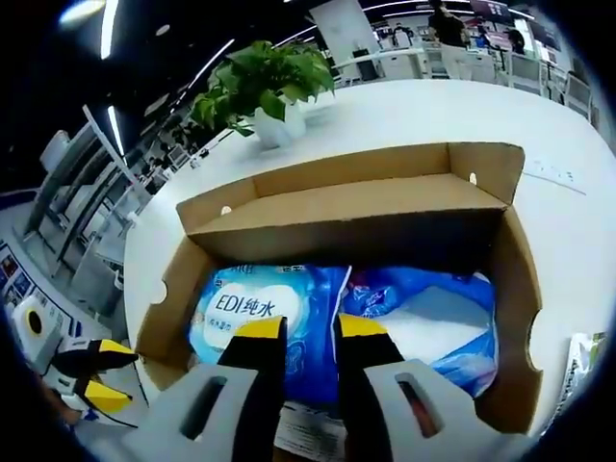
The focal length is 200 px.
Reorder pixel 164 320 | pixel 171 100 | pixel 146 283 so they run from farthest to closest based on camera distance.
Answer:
pixel 171 100
pixel 146 283
pixel 164 320

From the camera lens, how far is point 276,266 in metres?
0.183

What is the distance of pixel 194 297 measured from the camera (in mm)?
198

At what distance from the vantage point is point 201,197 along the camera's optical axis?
231mm

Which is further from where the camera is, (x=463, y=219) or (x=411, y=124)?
(x=411, y=124)

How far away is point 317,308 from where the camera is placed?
0.130m

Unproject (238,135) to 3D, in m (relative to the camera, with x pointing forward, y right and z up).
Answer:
(0.933, -0.366, 0.480)

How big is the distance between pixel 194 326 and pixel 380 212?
0.202 meters

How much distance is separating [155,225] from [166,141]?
5.512 m

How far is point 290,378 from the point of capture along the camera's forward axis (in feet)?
0.338

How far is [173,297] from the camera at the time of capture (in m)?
0.175

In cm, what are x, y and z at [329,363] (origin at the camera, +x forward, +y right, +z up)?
(10.2, 1.3, -8.2)

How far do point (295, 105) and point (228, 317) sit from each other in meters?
0.505

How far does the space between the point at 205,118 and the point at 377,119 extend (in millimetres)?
417

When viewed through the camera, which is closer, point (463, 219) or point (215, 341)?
point (463, 219)

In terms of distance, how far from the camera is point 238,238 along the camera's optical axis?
173 mm

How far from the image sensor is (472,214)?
86 mm
